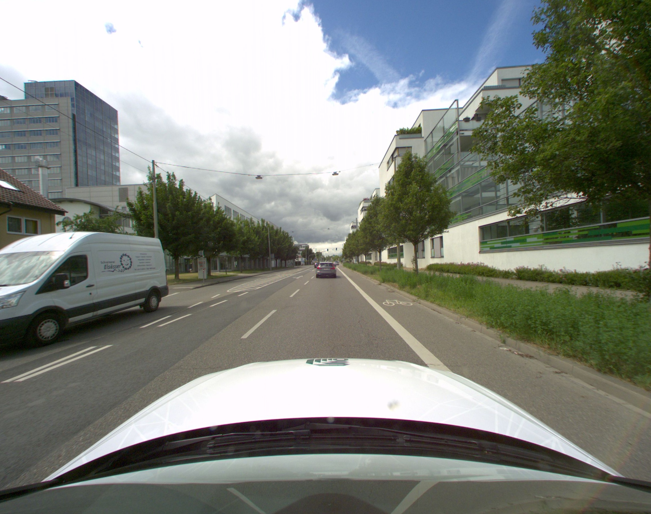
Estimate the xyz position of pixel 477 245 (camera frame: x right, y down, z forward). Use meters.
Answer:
(12.39, -0.90, 21.16)

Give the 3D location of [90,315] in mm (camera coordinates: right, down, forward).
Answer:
(-6103, 1503, 6641)

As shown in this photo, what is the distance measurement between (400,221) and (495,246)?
9951 mm

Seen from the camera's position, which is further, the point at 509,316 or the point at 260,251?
the point at 260,251

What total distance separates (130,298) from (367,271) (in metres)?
21.6

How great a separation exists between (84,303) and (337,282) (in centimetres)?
1269

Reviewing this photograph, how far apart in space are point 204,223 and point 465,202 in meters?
27.1

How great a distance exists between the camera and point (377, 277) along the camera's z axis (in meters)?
19.2

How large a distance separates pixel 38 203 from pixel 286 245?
49612mm

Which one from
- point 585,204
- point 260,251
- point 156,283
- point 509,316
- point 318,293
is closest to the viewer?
point 509,316

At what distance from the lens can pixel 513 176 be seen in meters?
5.19

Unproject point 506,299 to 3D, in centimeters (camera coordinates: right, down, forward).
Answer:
(361, 84, 520)

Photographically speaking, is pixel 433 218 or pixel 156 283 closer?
pixel 156 283

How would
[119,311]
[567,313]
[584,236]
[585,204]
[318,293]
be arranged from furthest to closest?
[584,236] > [318,293] > [119,311] > [585,204] > [567,313]

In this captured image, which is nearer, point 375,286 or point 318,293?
point 318,293

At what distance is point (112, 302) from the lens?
7.36 meters

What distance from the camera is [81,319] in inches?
248

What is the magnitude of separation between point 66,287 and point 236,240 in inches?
1146

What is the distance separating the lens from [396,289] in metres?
12.5

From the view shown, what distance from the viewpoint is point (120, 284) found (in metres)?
7.67

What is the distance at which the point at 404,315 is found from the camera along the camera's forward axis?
6.95 meters

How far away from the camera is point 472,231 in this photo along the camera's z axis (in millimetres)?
21807

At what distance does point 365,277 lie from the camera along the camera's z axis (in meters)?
21.8
